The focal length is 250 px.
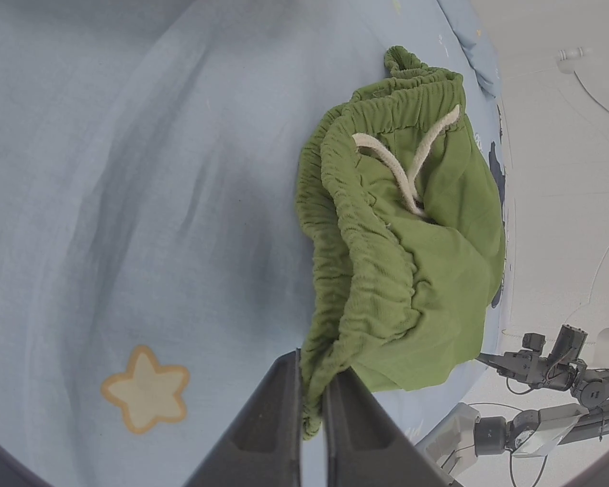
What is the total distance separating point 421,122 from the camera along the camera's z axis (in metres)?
0.135

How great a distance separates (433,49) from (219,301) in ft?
1.520

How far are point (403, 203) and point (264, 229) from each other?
102 mm

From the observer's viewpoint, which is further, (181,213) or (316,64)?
(316,64)

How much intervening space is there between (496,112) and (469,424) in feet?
3.812

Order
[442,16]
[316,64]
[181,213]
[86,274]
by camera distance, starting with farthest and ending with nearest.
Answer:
[442,16], [316,64], [181,213], [86,274]

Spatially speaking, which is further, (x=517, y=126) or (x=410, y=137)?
(x=517, y=126)

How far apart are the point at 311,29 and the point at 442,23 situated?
522mm

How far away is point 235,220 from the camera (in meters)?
0.107

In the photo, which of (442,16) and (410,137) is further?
(442,16)

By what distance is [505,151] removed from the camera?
857 mm

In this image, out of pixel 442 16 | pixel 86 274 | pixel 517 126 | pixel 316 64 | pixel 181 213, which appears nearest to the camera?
pixel 86 274

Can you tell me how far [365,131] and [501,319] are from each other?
964 millimetres

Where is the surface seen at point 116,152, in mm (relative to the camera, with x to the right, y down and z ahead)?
(-68, -31, 73)

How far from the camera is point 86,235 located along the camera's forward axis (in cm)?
6.8

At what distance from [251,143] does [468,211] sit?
17.2 centimetres

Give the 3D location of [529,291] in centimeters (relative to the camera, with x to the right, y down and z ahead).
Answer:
(81.1, 18.9, 69.8)

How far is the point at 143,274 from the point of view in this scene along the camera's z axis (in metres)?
0.082

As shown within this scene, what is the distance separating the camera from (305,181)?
12.3 cm

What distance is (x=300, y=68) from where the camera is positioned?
0.415 ft

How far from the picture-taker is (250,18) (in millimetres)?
101

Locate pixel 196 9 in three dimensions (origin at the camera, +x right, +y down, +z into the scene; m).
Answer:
(-0.052, -0.109, 0.082)

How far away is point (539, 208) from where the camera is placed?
716mm
